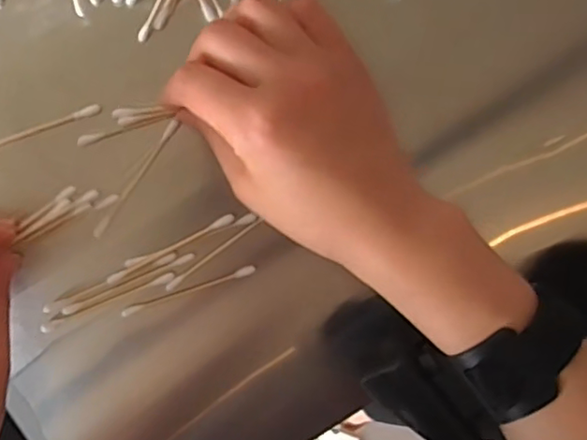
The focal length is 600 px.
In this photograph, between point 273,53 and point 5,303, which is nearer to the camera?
point 273,53

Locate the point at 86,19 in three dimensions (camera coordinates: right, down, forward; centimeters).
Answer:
(-10.4, -10.1, 29.8)

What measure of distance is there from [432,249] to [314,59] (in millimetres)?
96

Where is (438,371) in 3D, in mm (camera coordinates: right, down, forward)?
(68, 71, 281)

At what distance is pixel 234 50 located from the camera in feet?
0.833

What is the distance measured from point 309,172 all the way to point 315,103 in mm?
28

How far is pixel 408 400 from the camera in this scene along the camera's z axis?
283mm

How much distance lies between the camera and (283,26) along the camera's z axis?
0.259 m

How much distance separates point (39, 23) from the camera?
29.6 cm

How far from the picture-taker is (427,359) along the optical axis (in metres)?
0.282

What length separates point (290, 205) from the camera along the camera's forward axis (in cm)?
25.5

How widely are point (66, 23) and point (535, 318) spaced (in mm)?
261

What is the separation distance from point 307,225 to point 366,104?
0.189 ft

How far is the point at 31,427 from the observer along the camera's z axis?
309 mm

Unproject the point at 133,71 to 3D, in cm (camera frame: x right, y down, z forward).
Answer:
(-8.2, -7.6, 30.2)

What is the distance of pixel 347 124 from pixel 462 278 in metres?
0.081

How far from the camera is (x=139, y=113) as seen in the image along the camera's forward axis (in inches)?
11.88

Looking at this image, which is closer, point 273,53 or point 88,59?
point 273,53

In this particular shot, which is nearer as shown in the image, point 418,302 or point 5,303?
point 418,302

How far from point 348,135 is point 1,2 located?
0.187m

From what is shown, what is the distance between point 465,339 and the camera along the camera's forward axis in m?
0.254
